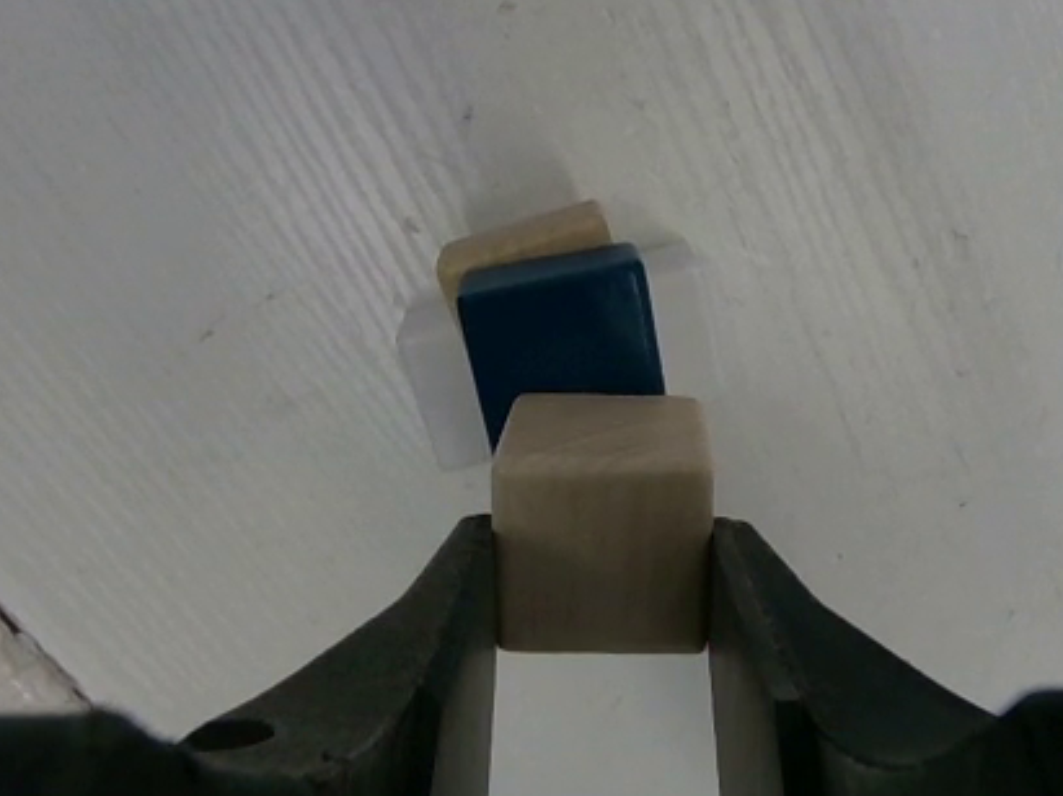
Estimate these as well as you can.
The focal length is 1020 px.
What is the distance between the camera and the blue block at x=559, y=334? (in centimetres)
15.7 centimetres.
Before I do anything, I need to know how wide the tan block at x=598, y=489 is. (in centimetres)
Close to 2.9 centimetres.
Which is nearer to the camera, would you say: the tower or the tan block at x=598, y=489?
The tan block is closer.
